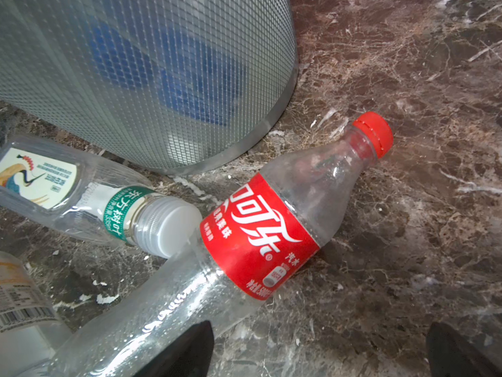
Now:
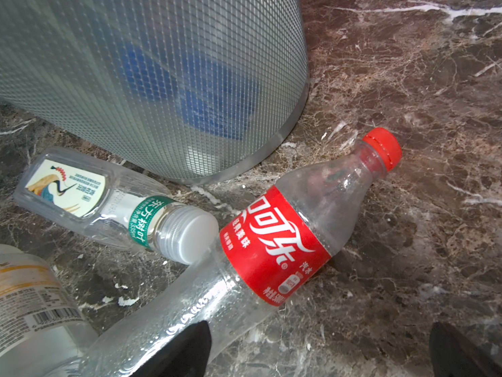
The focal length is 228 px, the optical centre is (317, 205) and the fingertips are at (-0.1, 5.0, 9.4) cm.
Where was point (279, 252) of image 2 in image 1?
[263, 243]
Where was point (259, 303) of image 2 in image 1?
[245, 298]
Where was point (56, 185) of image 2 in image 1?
[22, 175]
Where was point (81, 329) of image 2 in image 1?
[56, 329]
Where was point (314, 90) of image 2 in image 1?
[303, 76]
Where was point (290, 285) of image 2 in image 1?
[276, 277]
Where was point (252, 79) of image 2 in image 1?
[237, 59]
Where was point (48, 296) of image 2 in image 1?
[17, 295]
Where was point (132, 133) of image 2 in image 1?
[106, 119]
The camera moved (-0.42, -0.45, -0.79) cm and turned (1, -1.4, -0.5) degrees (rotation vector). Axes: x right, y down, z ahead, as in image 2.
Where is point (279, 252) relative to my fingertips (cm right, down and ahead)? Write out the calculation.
Same point in image 1: (263, 243)
Lens distortion: small
With the camera's turn undone = (263, 243) rotated by (-1, 1.4, 0.5) degrees = (268, 246)
Shift in x = 268 - 279 = -11 px
Pixels from centre = 268 - 317 = -49 px
Depth = (focal length · move right - pixels from centre · move ahead) / shift = (228 · (-0.42) - (-49) · (-0.79)) / (-11) = (-95.76 - 38.71) / (-11) = -134.47 / (-11) = 12.2 cm
Right of the camera = (x - centre x) · depth / focal length = (279 - 317) · 12.2 / 228 = -2.0 cm
Down from the camera = (y - centre y) · depth / focal length = (252 - 205) · 12.2 / 228 = 2.5 cm
Offset = (right, down, depth) - fingertips = (-2.0, 2.5, 12.2) - (-0.1, 5.0, 9.4) = (-1.9, -2.5, 2.8) cm
Between the fingers? no
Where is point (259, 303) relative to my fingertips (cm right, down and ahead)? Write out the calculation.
Same point in image 1: (245, 298)
Lens distortion: small
With the camera's turn undone = (245, 298) rotated by (-1, 1.4, 0.5) degrees = (250, 301)
Shift in x = 250 - 259 = -9 px, too small to triangulate
Estimated depth ≈ 13.2 cm
Right of the camera ≈ -3.3 cm
Down from the camera ≈ 5.3 cm
Offset = (right, down, depth) - fingertips = (-3.3, 5.3, 13.2) - (-0.1, 5.0, 9.4) = (-3.2, 0.3, 3.8) cm
Between the fingers? no
